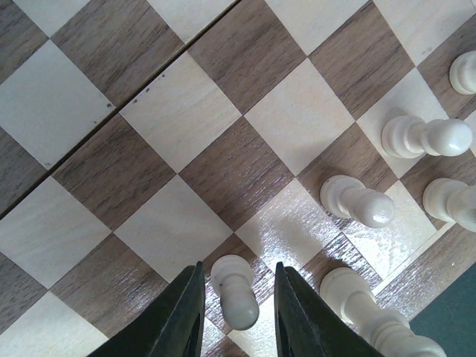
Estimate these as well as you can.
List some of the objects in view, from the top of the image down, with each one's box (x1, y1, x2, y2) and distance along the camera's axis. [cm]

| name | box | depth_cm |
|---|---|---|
| white chess piece | [382, 115, 473, 158] | 10.1 |
| white chess pawn | [320, 175, 395, 228] | 9.8 |
| white chess piece | [422, 178, 476, 232] | 10.6 |
| white chess piece | [210, 255, 259, 330] | 10.2 |
| white chess piece | [320, 268, 446, 357] | 10.3 |

